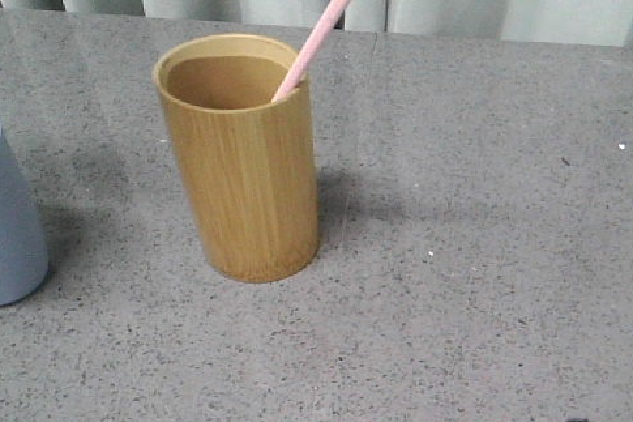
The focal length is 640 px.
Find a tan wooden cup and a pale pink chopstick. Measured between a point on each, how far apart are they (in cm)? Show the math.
Tan wooden cup: at (242, 162), depth ≈ 34.3 cm
Pale pink chopstick: at (311, 45), depth ≈ 31.3 cm
Difference in the image plane ≈ 6.5 cm
Depth difference = 34.3 - 31.3 = 3.0 cm
Straight-line distance = √(difference in the image plane² + depth difference²) = √(6.5² + 3.0²) = 7.2 cm
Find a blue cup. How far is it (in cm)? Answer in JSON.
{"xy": [0, 216], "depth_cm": 35.8}
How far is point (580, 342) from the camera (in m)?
0.396
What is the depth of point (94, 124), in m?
0.526
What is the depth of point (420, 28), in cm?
64.0
